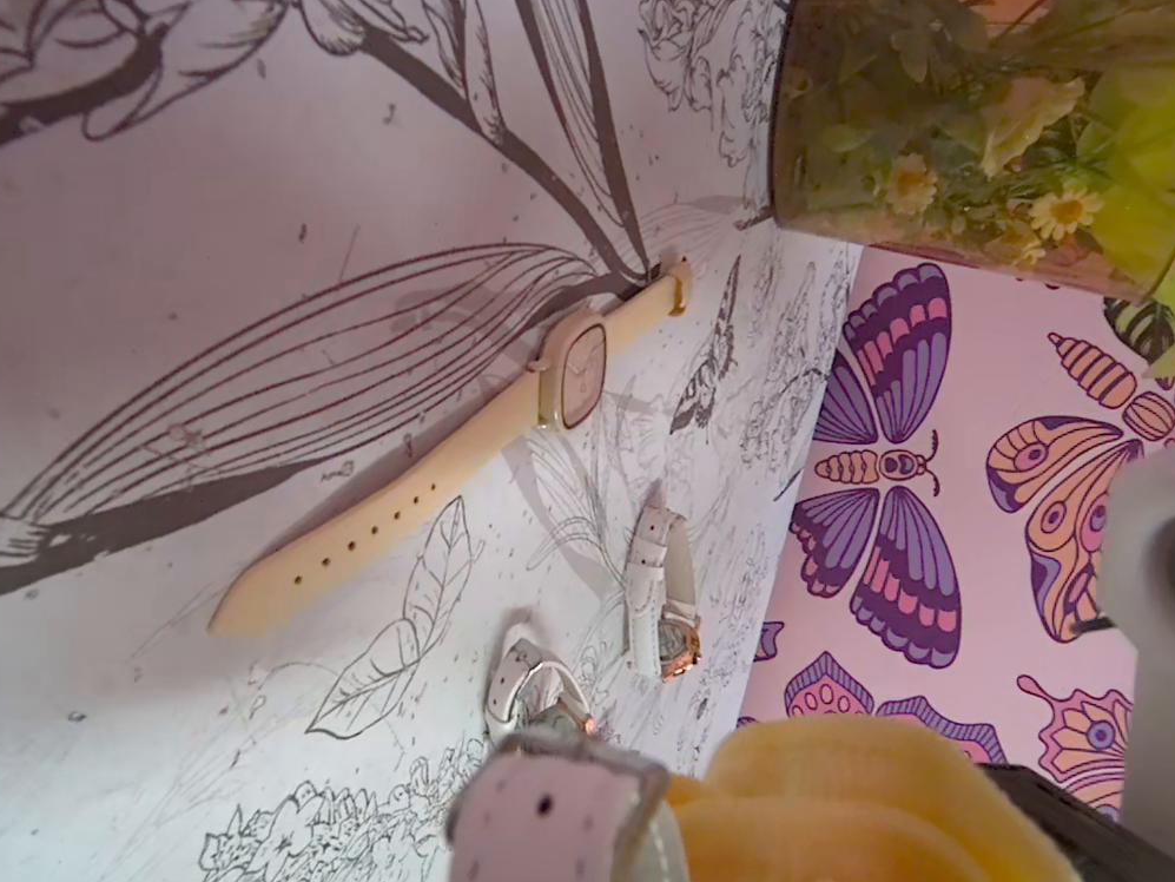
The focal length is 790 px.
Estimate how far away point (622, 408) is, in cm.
29.9
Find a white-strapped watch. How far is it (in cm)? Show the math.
Location: (658, 584)
Edges: (656, 500), (665, 679)
Apparent span = √((665 - 656)² + (679 - 500)²) = 179 px
Real span ≈ 8.3 cm
Depth = focal length · real span / apparent span = 790 · 8.3 / 179 = 36.6 cm
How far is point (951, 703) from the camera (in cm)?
68.6
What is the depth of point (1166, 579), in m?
0.13
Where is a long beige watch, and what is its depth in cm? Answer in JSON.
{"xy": [556, 396], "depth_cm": 23.1}
